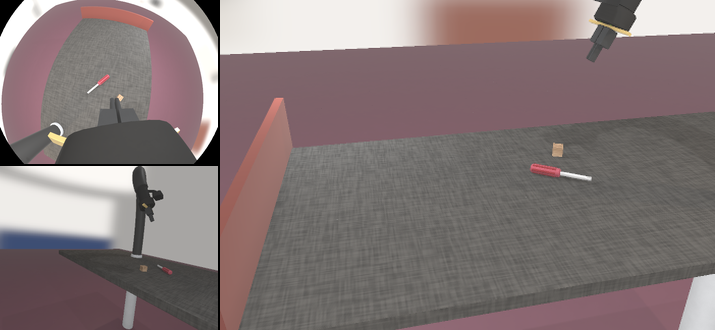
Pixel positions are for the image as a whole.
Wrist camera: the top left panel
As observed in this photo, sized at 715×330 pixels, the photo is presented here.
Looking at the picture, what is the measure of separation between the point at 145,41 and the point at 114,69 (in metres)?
0.39

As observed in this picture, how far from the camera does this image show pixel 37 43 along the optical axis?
108.7 centimetres

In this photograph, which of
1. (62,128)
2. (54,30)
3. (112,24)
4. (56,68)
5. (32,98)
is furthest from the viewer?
(54,30)

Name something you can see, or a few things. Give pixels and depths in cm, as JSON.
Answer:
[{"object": "block", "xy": [120, 97], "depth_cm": 34.3}, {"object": "screwdriver", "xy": [100, 82], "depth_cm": 35.6}]

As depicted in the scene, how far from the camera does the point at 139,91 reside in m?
0.38

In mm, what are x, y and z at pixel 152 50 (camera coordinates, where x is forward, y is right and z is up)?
(1248, 916, 652)

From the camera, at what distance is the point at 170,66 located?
1218mm

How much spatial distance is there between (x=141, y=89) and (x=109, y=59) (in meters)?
0.25

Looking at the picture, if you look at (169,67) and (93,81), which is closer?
(93,81)

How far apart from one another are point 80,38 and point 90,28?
0.13m

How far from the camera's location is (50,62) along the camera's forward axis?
1.00 metres

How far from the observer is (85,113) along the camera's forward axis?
33.4 cm

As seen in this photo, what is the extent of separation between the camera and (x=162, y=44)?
4.500 feet

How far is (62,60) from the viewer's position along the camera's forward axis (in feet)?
1.27

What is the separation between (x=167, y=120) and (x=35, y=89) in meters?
2.54

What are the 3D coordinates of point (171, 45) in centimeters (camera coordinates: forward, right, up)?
(144.4, 189.2, 110.8)

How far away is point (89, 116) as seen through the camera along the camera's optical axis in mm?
332

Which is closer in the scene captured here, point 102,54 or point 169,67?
point 102,54
